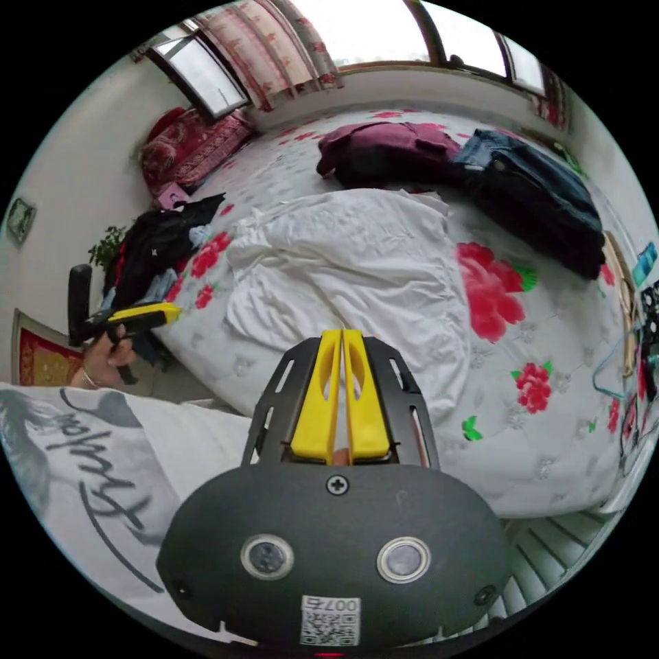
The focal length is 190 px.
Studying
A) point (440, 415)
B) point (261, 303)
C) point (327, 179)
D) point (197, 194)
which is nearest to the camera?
point (440, 415)

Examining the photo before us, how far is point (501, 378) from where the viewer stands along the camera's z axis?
264mm

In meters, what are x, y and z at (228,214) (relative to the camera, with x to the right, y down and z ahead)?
(-0.489, -0.588, 0.750)

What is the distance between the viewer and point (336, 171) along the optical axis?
539 mm

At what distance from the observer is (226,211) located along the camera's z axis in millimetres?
780

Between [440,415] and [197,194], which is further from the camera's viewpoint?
[197,194]

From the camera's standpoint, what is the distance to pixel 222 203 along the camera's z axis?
0.852 metres

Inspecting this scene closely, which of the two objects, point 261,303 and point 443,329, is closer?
point 443,329

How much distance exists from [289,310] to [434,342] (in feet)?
1.025

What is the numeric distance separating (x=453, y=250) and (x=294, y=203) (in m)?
0.520

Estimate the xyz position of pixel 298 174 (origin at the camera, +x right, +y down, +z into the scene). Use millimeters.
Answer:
(-140, -723, 680)

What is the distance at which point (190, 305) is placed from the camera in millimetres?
589

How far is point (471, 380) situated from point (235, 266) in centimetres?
68.7

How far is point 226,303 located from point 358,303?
0.381 metres

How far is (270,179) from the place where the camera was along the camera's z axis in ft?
2.466

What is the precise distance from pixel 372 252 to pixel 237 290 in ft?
1.253

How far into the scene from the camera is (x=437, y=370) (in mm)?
303

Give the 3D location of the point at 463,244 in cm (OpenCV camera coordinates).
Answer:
(32.1, -22.2, 36.8)

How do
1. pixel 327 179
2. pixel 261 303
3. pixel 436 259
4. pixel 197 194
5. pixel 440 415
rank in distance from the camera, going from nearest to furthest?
pixel 440 415
pixel 436 259
pixel 261 303
pixel 327 179
pixel 197 194

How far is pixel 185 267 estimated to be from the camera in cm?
71.6

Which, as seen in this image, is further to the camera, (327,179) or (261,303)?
(327,179)

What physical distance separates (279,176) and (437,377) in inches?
41.34

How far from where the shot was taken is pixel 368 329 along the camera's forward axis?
0.356 meters
